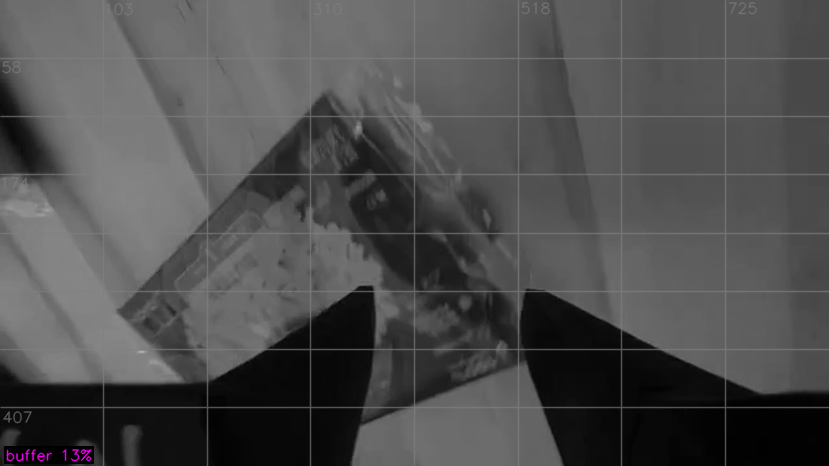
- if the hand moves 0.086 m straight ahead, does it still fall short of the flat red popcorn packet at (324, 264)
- no
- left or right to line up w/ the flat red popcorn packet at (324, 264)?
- left
